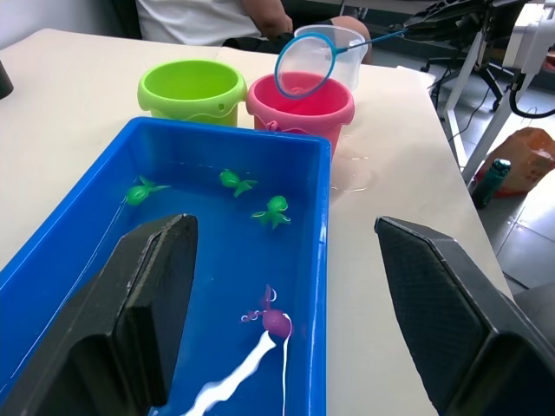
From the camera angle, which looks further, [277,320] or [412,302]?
[277,320]

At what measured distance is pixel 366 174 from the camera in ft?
1.398

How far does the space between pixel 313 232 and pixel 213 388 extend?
0.393 ft

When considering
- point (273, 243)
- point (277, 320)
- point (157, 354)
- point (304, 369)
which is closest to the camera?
point (157, 354)

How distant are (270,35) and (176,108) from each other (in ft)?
2.387

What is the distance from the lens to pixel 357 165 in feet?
1.444

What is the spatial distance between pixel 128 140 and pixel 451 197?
363 mm

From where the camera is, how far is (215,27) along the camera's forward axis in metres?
0.938

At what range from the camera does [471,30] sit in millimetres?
363

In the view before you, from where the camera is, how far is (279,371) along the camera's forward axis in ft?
0.740

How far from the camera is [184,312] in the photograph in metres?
0.081

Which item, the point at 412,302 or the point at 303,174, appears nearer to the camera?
the point at 412,302

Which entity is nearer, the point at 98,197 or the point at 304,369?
the point at 304,369

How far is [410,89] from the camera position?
25.20 inches

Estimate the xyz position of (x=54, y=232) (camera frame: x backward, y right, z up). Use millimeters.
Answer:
(-231, -152, -18)

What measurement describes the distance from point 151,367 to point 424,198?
15.49 inches

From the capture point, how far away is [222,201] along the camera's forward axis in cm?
35.0

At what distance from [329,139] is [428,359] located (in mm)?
306

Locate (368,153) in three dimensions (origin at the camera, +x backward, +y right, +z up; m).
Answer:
(-0.461, 0.125, 0.071)

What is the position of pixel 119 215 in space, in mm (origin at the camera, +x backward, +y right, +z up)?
(-310, -143, -8)

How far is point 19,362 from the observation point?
21.1cm

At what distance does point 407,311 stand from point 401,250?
0.048 feet

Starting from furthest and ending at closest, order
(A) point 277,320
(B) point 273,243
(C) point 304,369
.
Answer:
(B) point 273,243 > (A) point 277,320 > (C) point 304,369
